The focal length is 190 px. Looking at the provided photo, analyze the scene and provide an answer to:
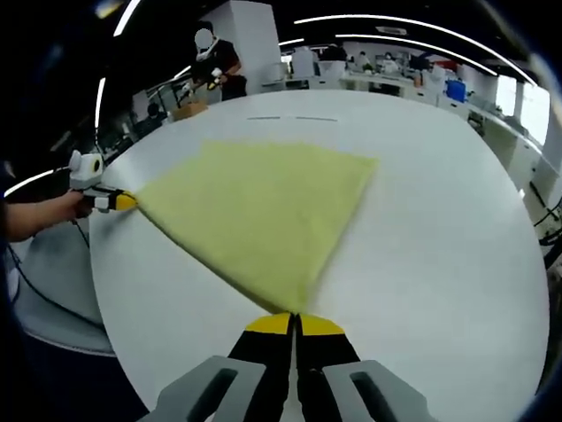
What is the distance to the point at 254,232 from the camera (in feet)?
0.56

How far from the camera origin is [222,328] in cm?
11.5

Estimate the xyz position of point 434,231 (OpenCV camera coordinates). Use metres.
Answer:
(0.143, 0.016, 0.131)

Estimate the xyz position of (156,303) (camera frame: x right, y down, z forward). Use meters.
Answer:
(-0.124, 0.087, 0.138)

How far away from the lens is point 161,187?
0.31 m

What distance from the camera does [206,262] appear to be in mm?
160

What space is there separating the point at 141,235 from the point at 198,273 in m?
0.15

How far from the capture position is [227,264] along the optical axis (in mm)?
152

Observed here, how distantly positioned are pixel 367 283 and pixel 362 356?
0.177 feet

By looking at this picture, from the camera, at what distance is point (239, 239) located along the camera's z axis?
0.555 feet

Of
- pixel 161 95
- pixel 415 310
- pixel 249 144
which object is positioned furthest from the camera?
pixel 161 95

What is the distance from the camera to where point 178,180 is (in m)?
0.31

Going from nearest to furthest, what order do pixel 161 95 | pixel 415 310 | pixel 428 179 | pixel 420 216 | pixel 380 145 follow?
1. pixel 415 310
2. pixel 420 216
3. pixel 428 179
4. pixel 380 145
5. pixel 161 95

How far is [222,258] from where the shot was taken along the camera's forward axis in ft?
0.52

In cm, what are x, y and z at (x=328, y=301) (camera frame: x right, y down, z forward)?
(3.3, 6.3, 11.6)

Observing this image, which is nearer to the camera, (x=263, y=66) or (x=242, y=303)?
(x=242, y=303)

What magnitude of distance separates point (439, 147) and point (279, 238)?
330 millimetres

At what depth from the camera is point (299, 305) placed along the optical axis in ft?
0.38

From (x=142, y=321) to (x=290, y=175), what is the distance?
23.8 cm

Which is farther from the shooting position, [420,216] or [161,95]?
[161,95]

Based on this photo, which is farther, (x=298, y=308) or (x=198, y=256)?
(x=198, y=256)

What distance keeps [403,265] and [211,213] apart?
0.20 m

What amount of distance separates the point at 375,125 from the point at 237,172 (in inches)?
11.55
